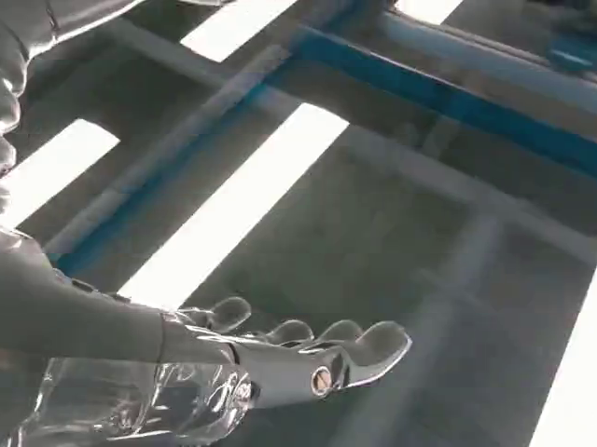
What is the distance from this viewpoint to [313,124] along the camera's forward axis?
2123 mm

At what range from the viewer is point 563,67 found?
6.477 ft

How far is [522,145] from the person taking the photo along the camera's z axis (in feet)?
6.765

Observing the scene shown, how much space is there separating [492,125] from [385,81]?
606 millimetres

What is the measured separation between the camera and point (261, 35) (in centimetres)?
250.9

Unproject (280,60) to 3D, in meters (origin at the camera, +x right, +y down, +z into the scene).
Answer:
(-0.110, -0.977, 2.402)

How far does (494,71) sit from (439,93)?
1.106 feet

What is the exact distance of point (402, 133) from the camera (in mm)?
2143

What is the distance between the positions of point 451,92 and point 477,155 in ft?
1.152

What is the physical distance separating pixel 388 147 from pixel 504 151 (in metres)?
0.589

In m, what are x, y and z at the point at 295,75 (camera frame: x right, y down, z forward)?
(-0.021, -0.870, 2.374)

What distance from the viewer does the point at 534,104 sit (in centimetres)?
203.0

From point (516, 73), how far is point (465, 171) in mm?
619

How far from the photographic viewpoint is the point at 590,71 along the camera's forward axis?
1900mm

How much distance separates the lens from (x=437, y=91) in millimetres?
2116

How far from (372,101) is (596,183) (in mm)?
1178

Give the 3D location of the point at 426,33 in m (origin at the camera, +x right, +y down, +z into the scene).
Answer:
(0.713, -1.064, 2.255)

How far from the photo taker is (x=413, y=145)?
2098 mm
